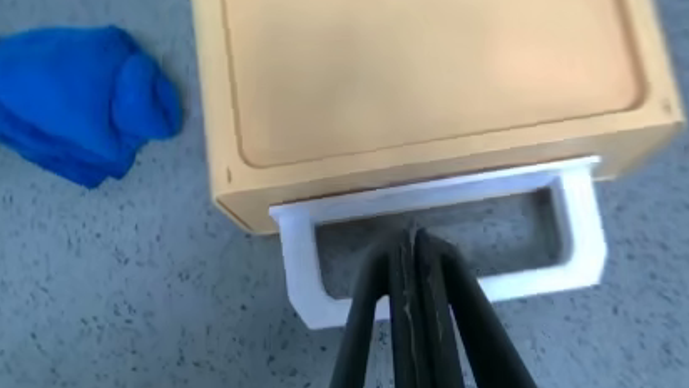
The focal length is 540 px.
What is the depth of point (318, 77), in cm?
23.1
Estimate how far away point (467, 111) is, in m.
0.224
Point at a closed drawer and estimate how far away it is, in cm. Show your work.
Location: (425, 67)
Opposite edges: (208, 152), (649, 152)
Size in the image = 649 − 208 = 441 px
Actual size ≈ 19.2 cm
Depth = focal length × actual size ÷ size in the image = 540 × 19.2 ÷ 441 = 23.5 cm
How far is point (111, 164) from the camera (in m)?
0.290
